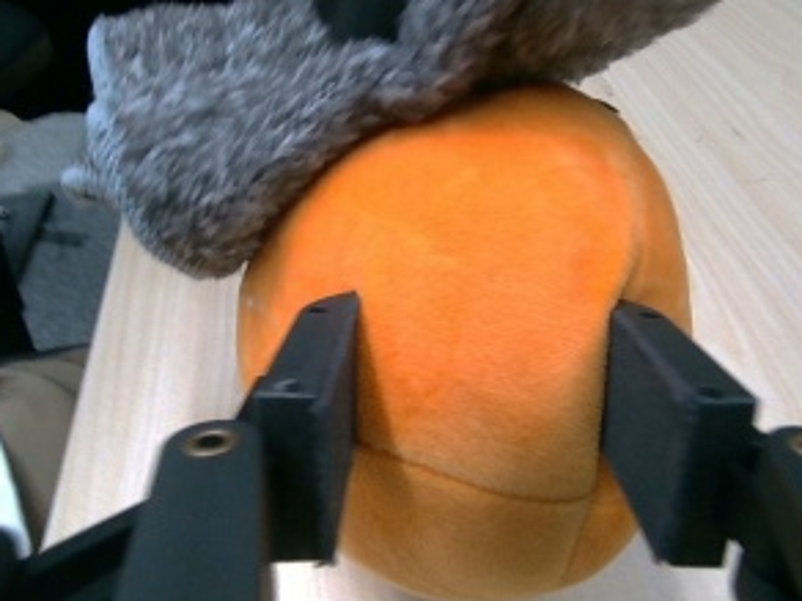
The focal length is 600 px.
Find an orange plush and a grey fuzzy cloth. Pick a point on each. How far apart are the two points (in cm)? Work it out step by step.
Orange plush: at (493, 220), depth ≈ 9.1 cm
Grey fuzzy cloth: at (237, 100), depth ≈ 12.9 cm
Gap in the image plane ≈ 5.9 cm
Depth gap = 12.9 - 9.1 = 3.8 cm
Total distance = √(gap in the image plane² + depth gap²) = √(5.9² + 3.8²) = 7.0 cm
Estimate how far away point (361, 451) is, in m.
0.094
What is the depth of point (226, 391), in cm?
22.9
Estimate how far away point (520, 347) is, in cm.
8.7
